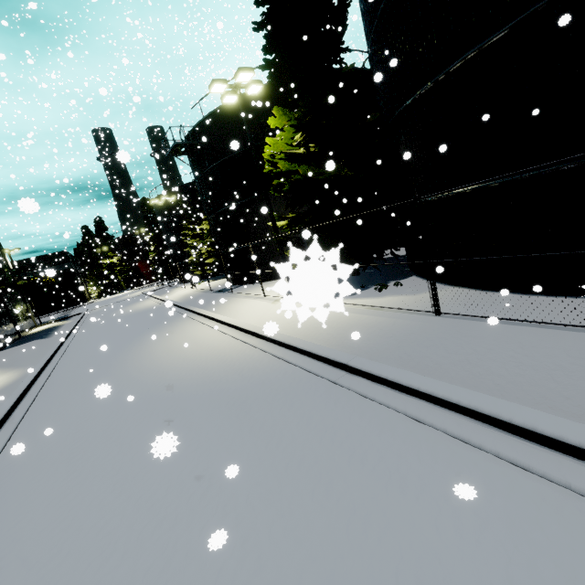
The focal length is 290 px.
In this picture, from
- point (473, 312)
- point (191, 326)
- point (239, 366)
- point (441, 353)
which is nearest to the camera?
point (441, 353)

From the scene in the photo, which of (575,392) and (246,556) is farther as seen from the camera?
(575,392)

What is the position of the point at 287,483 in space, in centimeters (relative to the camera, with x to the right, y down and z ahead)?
(-7, 258, 396)

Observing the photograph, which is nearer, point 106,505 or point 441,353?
point 106,505

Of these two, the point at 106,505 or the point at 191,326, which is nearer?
the point at 106,505

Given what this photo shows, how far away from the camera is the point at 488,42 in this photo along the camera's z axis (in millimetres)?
6621

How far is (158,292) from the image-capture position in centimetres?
4219

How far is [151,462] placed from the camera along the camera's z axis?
5.16 metres

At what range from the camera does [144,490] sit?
4539 mm

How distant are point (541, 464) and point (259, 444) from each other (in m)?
3.73

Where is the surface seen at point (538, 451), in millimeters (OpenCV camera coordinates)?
(2847, 1833, 3381)

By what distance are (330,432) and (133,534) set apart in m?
2.96

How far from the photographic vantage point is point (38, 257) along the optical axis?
55.2 meters

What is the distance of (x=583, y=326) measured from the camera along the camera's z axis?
533 centimetres

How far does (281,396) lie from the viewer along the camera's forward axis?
613 cm

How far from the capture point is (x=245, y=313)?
1473 centimetres

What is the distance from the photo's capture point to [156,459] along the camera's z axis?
5215 millimetres

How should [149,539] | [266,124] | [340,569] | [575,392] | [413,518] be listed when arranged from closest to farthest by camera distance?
[340,569] < [413,518] < [149,539] < [575,392] < [266,124]

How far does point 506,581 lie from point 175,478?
14.0ft

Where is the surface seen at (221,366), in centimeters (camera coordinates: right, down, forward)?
(-209, 217, 862)

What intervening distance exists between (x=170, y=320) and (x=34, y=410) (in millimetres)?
8974

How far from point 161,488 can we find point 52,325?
38212 millimetres

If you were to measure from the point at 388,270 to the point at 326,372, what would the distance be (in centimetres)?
972
